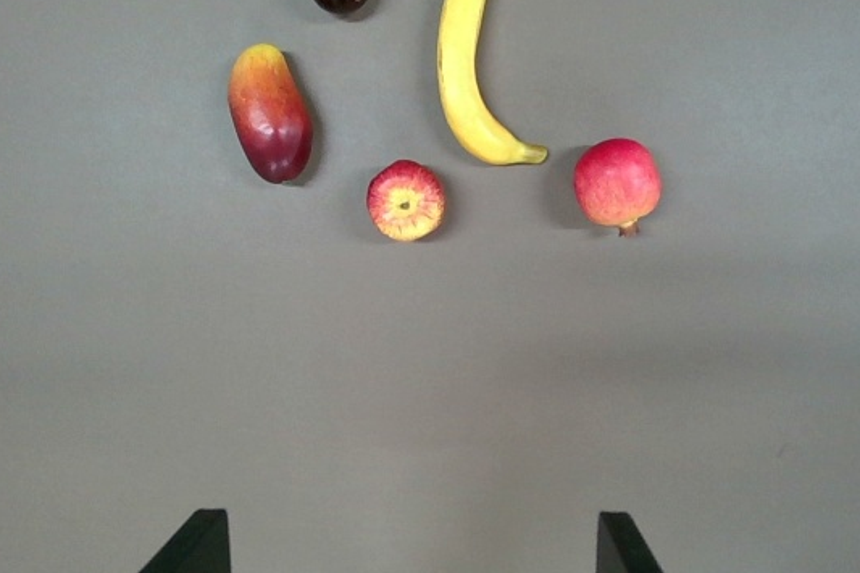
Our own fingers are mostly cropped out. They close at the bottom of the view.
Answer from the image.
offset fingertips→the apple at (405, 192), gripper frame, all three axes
Left: 31 mm, up: 130 mm, forward: 399 mm.
